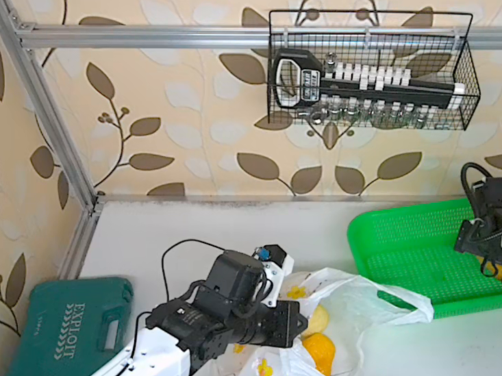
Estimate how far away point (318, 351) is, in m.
0.92
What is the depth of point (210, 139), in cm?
114.5
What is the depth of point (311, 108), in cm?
89.5
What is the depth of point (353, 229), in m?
1.06
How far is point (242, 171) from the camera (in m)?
1.21
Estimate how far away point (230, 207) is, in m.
1.23
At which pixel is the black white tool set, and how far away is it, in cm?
(303, 79), 85.6 cm
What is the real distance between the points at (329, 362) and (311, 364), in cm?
19.1
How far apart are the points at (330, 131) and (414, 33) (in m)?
0.28
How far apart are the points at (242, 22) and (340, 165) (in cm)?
40.4
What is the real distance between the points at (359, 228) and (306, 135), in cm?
24.6
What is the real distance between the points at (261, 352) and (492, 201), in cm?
48.1
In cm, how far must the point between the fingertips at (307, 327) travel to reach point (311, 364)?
7.6
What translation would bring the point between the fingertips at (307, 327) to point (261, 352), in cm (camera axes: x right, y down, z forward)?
-7.2, 3.8, -0.9
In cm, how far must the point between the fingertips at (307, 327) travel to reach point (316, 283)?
9.3
